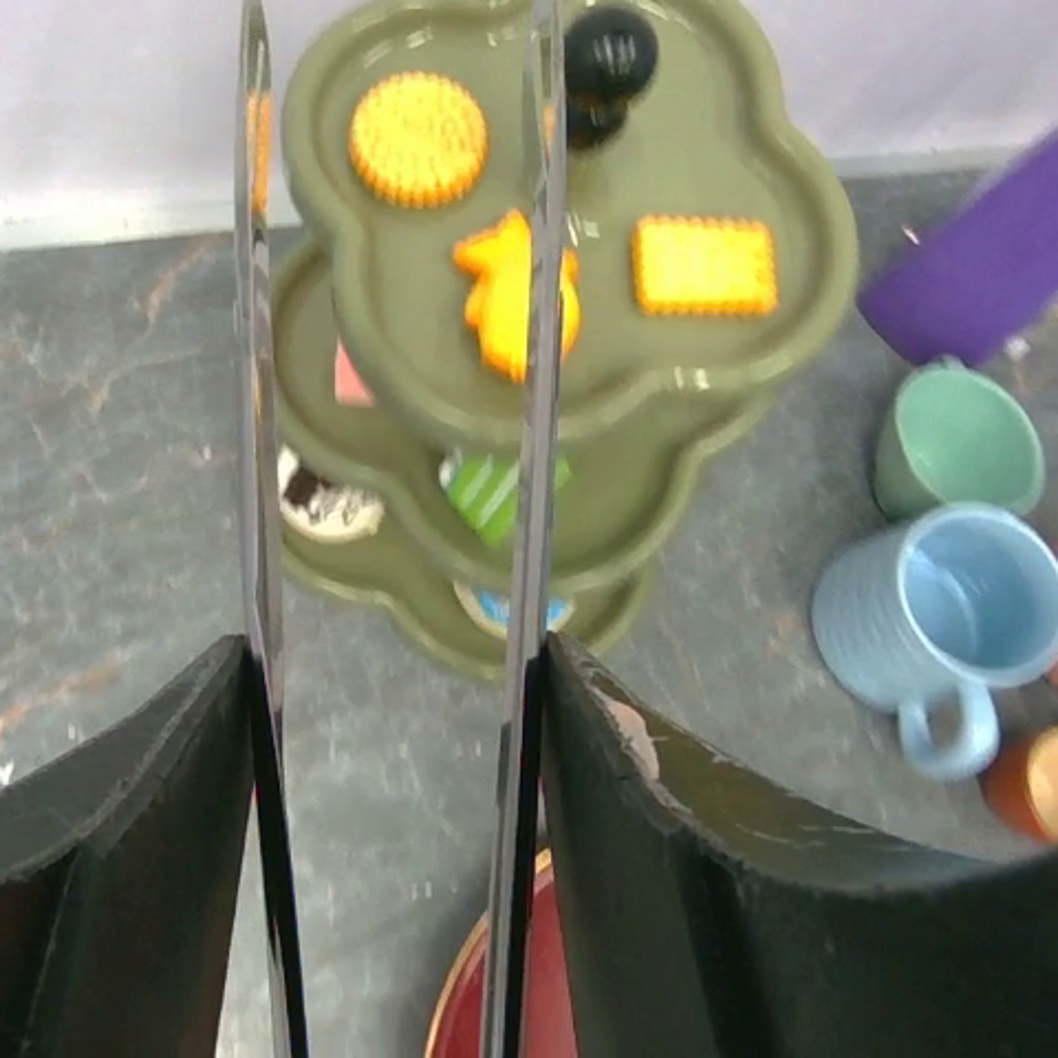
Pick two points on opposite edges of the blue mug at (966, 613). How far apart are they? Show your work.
True span ≈ 12.2 cm
Edges: (866, 702), (1046, 543)
Apparent span = sqrt((1046 - 866)^2 + (702 - 543)^2) = 240 px
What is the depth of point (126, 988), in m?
0.077
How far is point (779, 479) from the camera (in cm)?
57.8
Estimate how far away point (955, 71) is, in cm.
60.3
